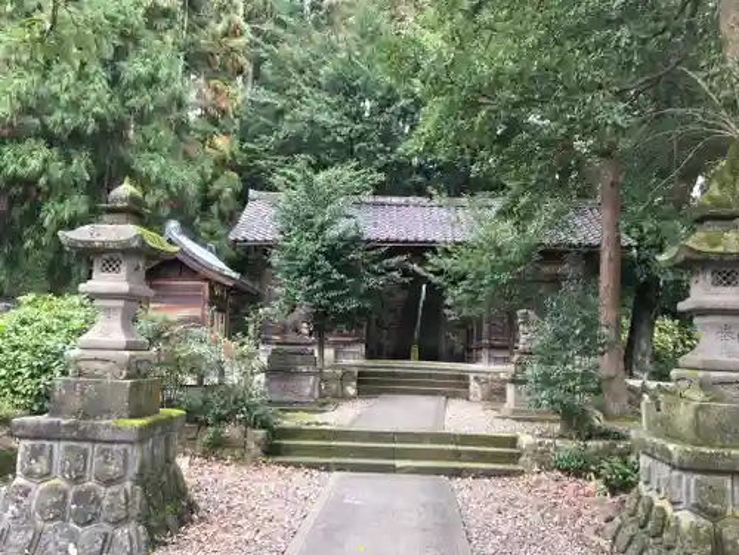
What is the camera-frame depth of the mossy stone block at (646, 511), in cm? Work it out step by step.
Opposite edges: (648, 495), (641, 527)
True span parallel to the image plane ≈ 24.4 cm
Apparent span = √((648 − 641)² + (527 − 495)²) = 33 px
Focal length ≈ 630 px
Distance from the camera = focal length × true span / apparent span = 630 × 24.4 / 33 = 465.8 cm
